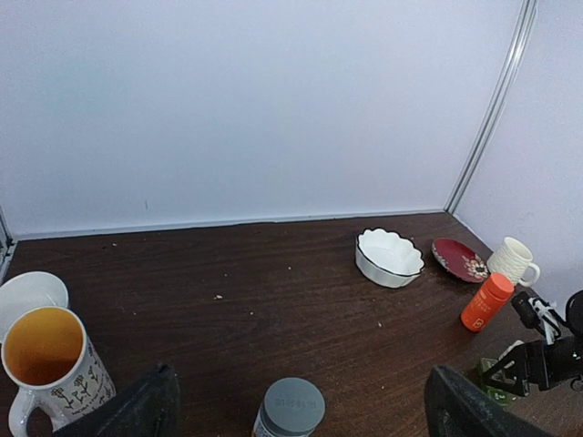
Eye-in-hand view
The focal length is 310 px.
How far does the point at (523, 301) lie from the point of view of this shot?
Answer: approx. 34.4 cm
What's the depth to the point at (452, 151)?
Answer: approx. 79.4 cm
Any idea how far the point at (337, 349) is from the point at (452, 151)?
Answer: approx. 67.2 cm
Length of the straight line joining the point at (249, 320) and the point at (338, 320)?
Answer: approx. 13.5 cm
